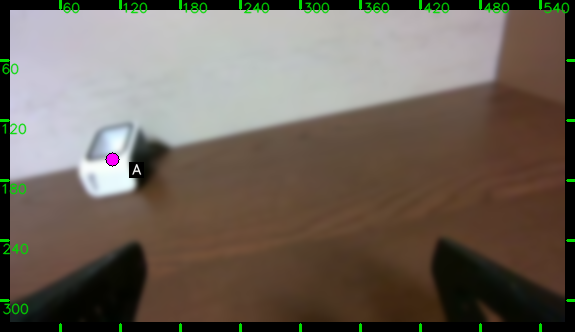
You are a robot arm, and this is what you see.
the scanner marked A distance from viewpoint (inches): 17.7
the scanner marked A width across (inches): 4.9
